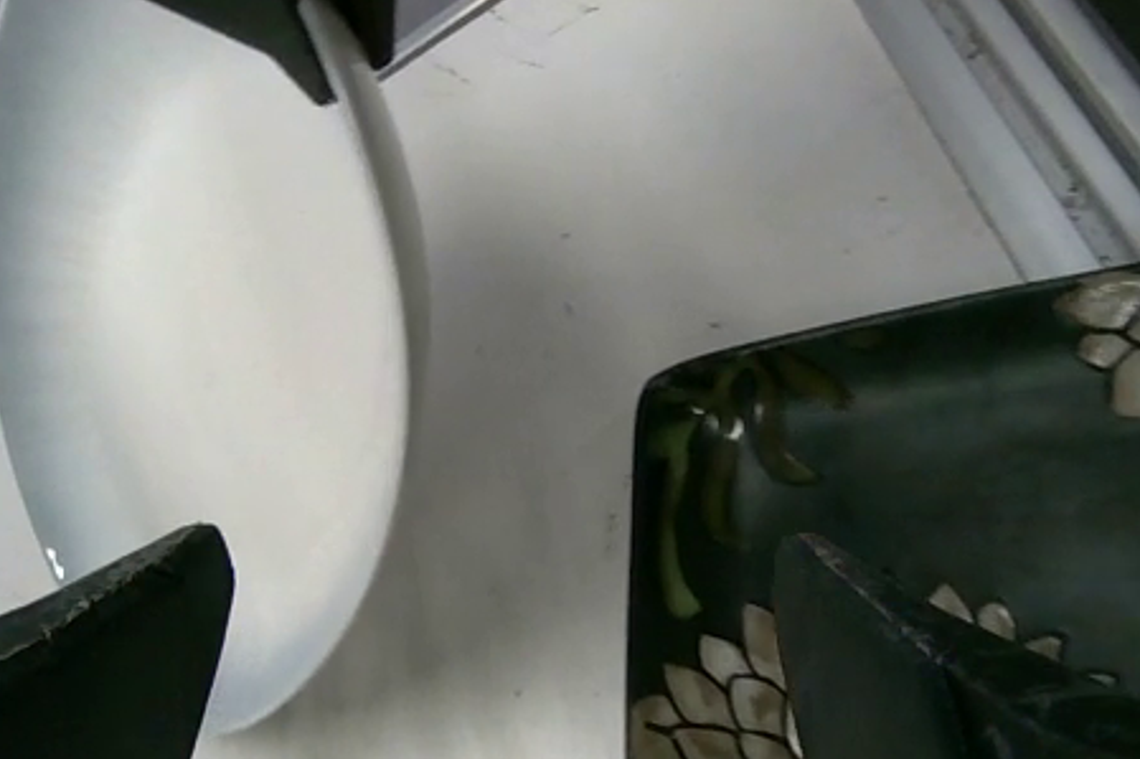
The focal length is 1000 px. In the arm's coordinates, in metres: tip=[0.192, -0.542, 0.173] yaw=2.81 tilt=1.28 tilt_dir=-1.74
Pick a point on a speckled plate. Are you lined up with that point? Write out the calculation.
Speckled plate: pixel (1113, 460)
Spot straight below the gripper: (753, 668)
Offset right in the picture ≈ 0.093 m
Offset up in the picture ≈ 0.047 m
Picture right, in the arm's axes = (cos(yaw), sin(yaw)) = (cos(2.81), sin(2.81)) = (-0.946, 0.326)
Picture up, in the arm's axes = (-sin(yaw), cos(yaw)) = (-0.326, -0.946)
Move = offset right * picture right + offset up * picture up = 0.093 * (-0.946, 0.326) + 0.047 * (-0.326, -0.946) = (-0.103, -0.014) m
Goal = tip + move = (0.192, -0.542) + (-0.103, -0.014) = (0.089, -0.556) m
Length of the move = sqrt((-0.103)^2 + (-0.014)^2) = 0.104 m
Lined up (within 0.02 m)? 0.104 >= 0.02, so no
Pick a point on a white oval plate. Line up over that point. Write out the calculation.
White oval plate: pixel (204, 280)
Spot straight below the gripper: (753, 668)
Offset right in the picture ≈ -0.129 m
Offset up in the picture ≈ 0.107 m
Picture right, in the arm's axes = (cos(yaw), sin(yaw)) = (cos(2.81), sin(2.81)) = (-0.946, 0.326)
Picture up, in the arm's axes = (-sin(yaw), cos(yaw)) = (-0.326, -0.946)
Move = offset right * picture right + offset up * picture up = -0.129 * (-0.946, 0.326) + 0.107 * (-0.326, -0.946) = (0.087, -0.143) m
Goal = tip + move = (0.192, -0.542) + (0.087, -0.143) = (0.279, -0.685) m
Length of the move = sqrt(0.087^2 + (-0.143)^2) = 0.167 m
Lined up already (within 0.02 m)? 0.167 >= 0.02, so no
